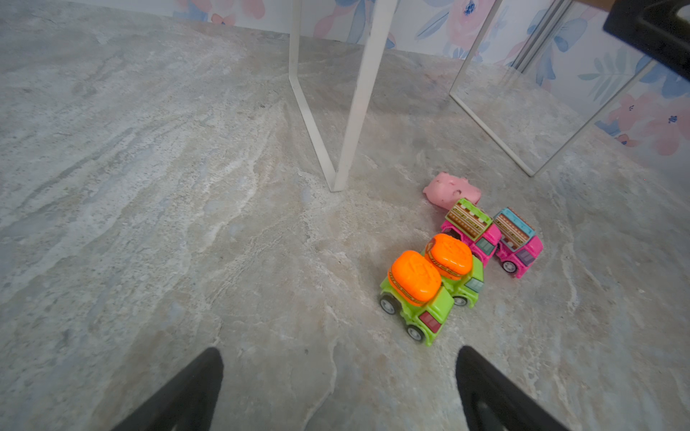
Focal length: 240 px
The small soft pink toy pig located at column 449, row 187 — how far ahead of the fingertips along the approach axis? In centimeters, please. 15.3cm
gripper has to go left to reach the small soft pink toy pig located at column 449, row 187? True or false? False
